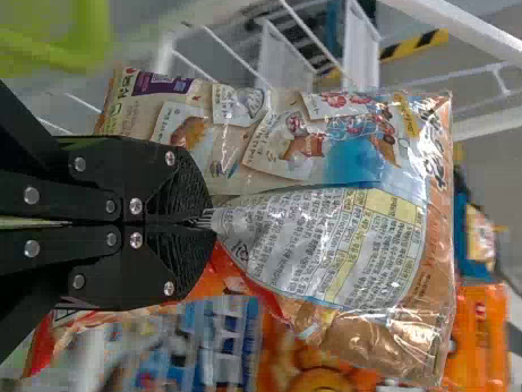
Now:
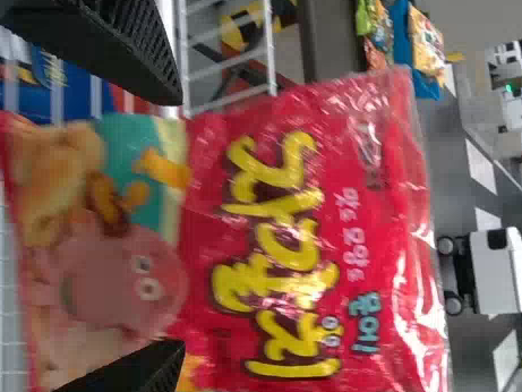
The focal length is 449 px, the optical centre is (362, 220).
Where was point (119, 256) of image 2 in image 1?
out of view
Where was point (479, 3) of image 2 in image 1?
out of view
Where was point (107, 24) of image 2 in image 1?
on the gripper
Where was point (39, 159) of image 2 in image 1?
out of view
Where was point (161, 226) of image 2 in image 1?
out of view
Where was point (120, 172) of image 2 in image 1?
out of view
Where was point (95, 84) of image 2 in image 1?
out of view
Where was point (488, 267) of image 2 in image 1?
out of view
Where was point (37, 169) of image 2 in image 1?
out of view
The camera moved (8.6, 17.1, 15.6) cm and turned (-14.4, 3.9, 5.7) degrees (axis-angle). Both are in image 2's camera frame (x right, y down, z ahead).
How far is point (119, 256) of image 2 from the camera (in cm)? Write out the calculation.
Same point in image 1: out of view, so can't triangulate
Depth ≈ 19.8 cm
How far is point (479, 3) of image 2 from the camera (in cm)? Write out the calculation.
Same point in image 1: out of view, so can't triangulate
Depth ≈ 163.2 cm
